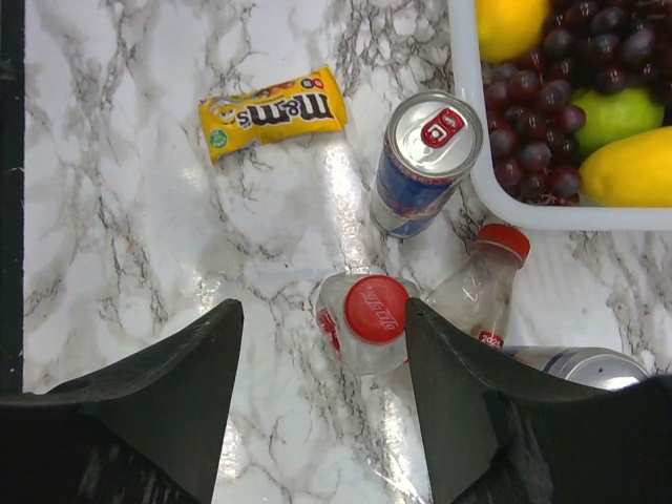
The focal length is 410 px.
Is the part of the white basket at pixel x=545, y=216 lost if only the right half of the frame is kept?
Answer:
No.
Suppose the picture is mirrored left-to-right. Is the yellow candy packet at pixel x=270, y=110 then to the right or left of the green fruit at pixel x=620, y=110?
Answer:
Right.
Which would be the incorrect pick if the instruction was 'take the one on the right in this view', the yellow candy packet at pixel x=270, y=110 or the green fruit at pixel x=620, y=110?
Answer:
The yellow candy packet.
